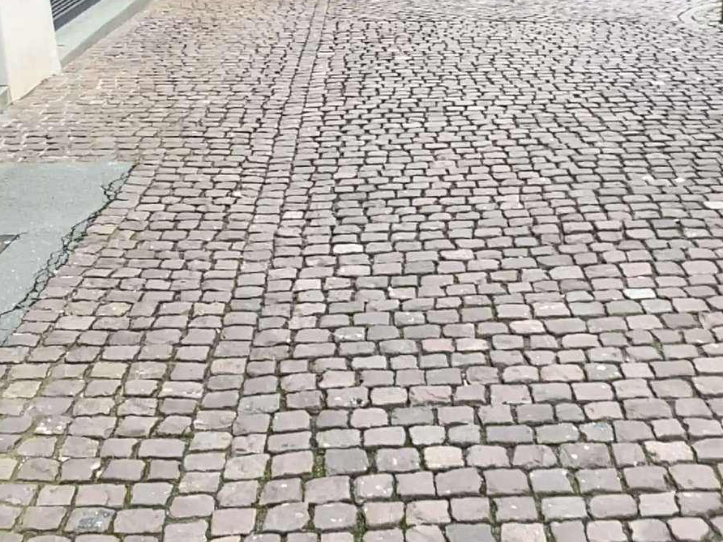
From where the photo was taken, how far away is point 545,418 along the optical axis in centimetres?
320

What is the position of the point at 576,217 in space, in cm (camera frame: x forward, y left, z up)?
(463, -77, 19)

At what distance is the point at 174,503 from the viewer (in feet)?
9.55

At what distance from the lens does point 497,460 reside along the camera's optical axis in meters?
3.01

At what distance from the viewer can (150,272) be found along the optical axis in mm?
4283

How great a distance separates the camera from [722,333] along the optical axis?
363 cm

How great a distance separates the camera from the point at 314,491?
2.93 meters

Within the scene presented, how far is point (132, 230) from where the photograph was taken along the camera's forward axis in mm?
4684

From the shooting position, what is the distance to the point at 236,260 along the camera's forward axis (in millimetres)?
4366

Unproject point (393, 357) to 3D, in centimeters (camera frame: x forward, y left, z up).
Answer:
(358, -9, -24)

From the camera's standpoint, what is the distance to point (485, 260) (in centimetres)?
427
